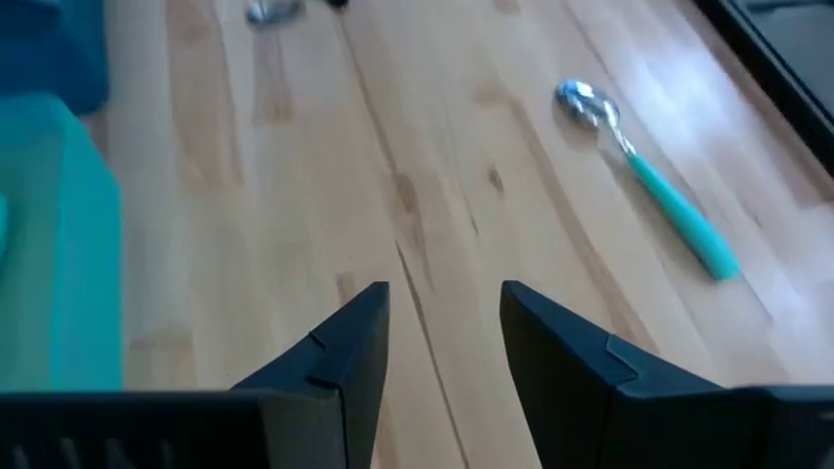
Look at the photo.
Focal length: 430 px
Operator: With columns numbered from the left edge, is the column shift that would bring the pale blue handle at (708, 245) to the centre positive or negative?
Robot: Negative
Operator: Relative to the pale blue handle, does the gripper go away from or toward it when sliding slightly left in the camera's view?
Robot: Away from
